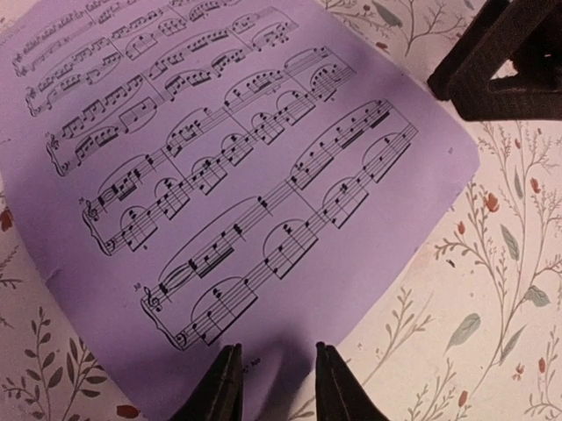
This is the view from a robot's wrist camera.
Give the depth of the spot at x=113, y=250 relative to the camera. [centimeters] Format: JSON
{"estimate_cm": 10.8}
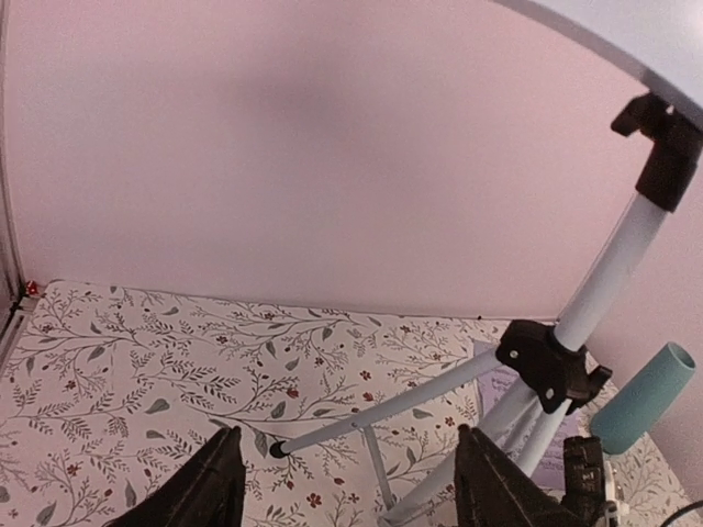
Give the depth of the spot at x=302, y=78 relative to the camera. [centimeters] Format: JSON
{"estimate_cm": 41.8}
